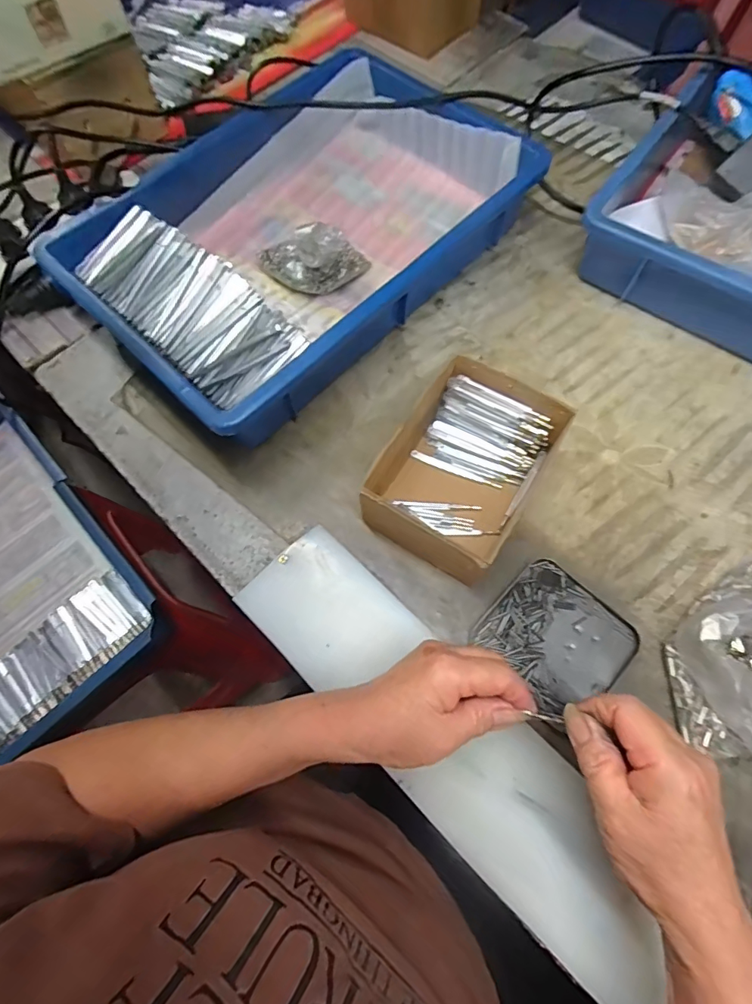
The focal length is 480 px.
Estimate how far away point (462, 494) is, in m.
0.360
